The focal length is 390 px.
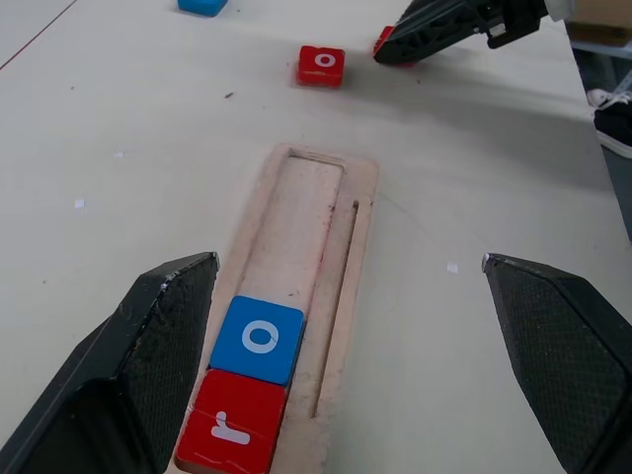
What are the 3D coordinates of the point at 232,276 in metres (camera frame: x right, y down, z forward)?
(-0.037, 0.017, 0.171)

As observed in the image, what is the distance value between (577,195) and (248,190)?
18.8 centimetres

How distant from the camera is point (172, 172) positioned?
20.5 centimetres

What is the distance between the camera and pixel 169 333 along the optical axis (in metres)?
0.072

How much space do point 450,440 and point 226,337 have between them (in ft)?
0.308

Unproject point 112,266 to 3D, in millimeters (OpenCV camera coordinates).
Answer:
(-91, 13, 173)

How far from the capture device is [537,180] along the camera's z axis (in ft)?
0.746

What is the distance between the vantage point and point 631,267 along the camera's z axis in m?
0.198

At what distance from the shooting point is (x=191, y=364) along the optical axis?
3.25 inches

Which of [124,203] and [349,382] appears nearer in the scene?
[349,382]

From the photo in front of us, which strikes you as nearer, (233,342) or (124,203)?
(233,342)

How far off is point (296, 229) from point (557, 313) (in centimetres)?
13.1

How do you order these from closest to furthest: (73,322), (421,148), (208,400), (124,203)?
(208,400) < (73,322) < (124,203) < (421,148)

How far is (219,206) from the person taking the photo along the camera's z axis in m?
0.195

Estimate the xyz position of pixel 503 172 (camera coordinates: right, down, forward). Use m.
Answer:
(0.110, -0.039, 0.228)

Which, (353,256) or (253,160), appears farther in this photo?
(253,160)

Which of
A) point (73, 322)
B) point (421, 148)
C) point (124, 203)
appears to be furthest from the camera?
point (421, 148)

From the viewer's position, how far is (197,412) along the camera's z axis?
13.6 cm

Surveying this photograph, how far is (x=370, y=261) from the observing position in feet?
0.610

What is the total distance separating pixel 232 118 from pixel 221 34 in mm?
93

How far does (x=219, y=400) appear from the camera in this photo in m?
0.138

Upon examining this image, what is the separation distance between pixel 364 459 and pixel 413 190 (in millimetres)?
135

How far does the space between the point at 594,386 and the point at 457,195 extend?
163mm
